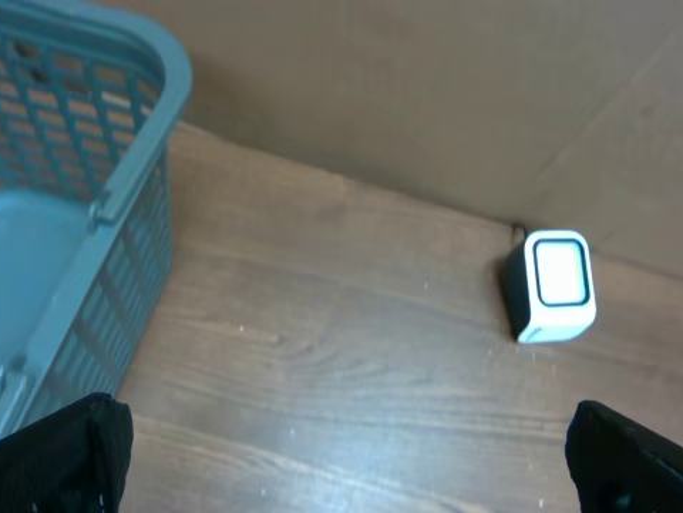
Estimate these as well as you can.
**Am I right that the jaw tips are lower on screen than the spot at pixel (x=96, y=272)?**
Yes.

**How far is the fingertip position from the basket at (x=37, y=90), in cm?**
43 cm.

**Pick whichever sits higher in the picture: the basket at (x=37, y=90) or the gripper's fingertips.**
The basket at (x=37, y=90).

